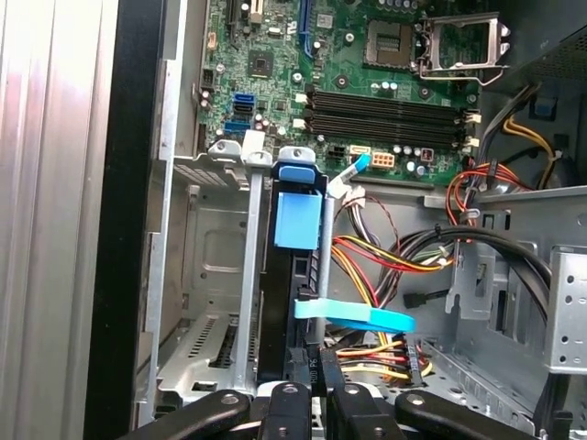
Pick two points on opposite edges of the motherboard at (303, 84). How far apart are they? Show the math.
Actual size ≈ 24.2 cm
Opposite edges: (201, 79), (477, 93)
Apparent size = sqrt((477 - 201)^2 + (93 - 79)^2) = 276 px
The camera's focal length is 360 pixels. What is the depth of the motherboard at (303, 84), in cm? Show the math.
Distance from the camera = focal length * actual size / apparent size = 360 * 24.2 / 276 = 31.6 cm
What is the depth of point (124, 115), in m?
0.151
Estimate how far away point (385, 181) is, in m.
0.328
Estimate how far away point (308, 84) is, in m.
0.306
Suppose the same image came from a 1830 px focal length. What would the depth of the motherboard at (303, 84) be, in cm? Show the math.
Distance from the camera = focal length * actual size / apparent size = 1830 * 24.2 / 276 = 160.5 cm
